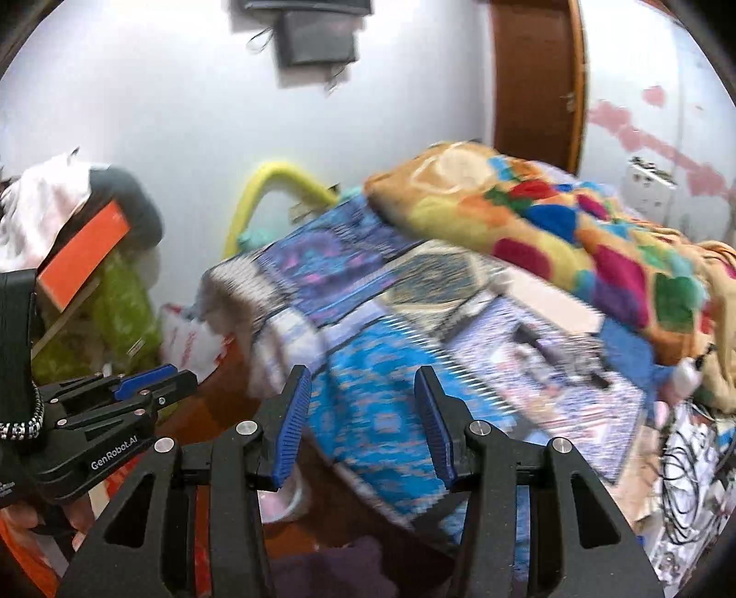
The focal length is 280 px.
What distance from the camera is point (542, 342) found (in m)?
0.345

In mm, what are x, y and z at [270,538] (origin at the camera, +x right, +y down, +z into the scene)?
(-233, 616, 531)

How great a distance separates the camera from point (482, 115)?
2163 millimetres

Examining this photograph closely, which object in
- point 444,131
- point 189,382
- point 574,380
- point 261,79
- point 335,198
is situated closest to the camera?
point 189,382

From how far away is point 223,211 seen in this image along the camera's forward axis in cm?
105.2

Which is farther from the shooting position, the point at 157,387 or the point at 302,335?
the point at 302,335

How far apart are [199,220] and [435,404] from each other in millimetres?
1188

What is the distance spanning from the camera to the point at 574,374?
0.309m

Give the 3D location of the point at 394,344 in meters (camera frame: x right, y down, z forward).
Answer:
(0.051, 0.056, 0.399)

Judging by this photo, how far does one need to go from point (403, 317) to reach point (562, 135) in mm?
2679

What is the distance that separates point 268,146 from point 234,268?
2.631ft

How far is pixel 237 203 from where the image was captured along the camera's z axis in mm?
1081

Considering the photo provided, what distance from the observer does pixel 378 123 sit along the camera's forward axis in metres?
1.411

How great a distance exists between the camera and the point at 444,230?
2.021ft

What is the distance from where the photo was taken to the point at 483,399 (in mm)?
316

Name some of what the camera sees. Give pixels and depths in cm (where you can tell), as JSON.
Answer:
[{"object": "colourful blanket", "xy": [552, 216], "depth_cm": 53.1}, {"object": "white trash bin", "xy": [288, 499]}]

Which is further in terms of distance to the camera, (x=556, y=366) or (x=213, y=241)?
(x=213, y=241)

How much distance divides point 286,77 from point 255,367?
3.951 ft
